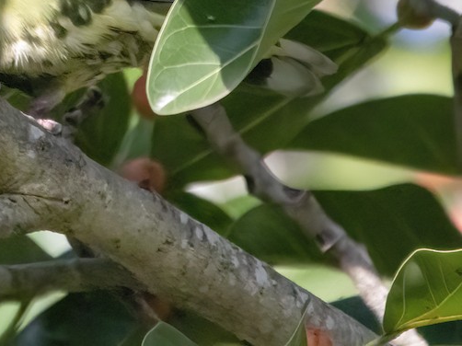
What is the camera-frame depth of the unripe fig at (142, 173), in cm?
712.5
